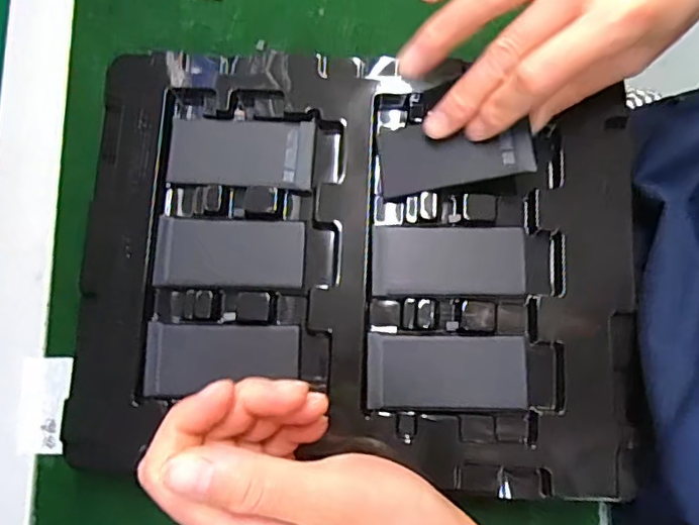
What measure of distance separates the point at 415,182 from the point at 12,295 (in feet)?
0.76

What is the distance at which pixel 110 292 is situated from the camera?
0.31 metres

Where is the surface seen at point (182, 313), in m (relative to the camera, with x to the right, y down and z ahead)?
(-0.085, 0.026, 0.307)

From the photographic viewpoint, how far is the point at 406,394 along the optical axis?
296 mm

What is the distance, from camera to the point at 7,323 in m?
0.34

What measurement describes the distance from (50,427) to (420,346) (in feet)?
0.67

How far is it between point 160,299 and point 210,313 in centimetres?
2.9

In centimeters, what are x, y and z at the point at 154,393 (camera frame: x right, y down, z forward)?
(-9.7, 6.5, 30.0)

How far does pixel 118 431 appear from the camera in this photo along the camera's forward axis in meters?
0.30

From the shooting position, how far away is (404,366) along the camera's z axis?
299mm

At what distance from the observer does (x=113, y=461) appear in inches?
11.84

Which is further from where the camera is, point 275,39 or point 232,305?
point 275,39

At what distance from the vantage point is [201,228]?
1.025 feet

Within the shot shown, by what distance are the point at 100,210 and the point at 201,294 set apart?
72mm

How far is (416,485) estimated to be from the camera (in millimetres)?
231

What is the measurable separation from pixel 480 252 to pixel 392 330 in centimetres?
5.9

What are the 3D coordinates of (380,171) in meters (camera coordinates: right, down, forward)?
(0.016, -0.048, 0.317)

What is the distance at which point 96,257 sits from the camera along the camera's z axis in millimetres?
314

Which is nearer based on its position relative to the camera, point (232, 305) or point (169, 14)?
point (232, 305)

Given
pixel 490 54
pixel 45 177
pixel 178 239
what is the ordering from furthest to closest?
pixel 45 177
pixel 178 239
pixel 490 54

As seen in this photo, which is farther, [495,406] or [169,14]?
[169,14]

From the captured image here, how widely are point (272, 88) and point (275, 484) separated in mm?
206

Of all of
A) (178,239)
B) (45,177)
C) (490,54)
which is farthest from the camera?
(45,177)
